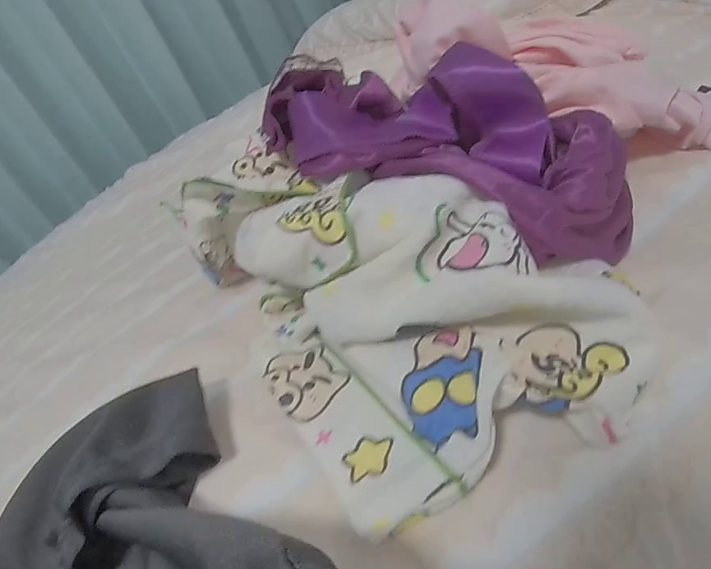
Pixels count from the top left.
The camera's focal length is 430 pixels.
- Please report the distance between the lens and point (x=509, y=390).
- 14.1 centimetres
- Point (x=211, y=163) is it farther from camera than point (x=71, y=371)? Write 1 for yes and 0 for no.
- 1
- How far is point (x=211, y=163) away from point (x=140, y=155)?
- 81.4 centimetres
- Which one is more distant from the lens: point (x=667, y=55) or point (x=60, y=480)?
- point (x=667, y=55)
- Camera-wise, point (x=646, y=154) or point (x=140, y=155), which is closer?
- point (x=646, y=154)
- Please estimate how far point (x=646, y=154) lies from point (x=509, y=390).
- 23.6 centimetres
